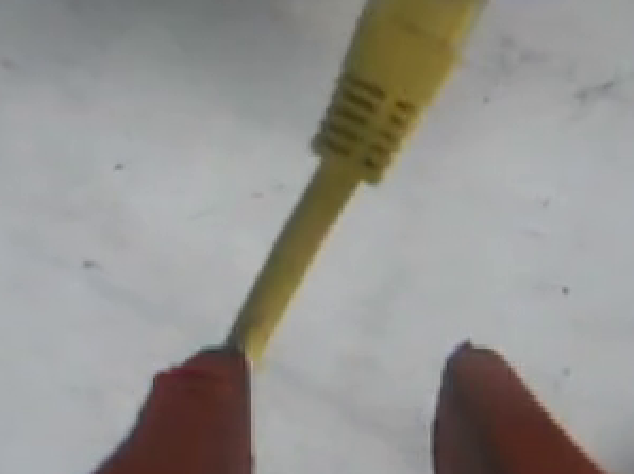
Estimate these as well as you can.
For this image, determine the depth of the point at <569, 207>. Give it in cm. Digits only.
15.3
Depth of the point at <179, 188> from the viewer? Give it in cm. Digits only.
17.7
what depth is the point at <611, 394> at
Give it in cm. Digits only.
17.8
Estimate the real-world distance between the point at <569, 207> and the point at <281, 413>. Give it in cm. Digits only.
8.4
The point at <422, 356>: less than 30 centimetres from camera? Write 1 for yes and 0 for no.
1
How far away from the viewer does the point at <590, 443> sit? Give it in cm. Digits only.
18.9
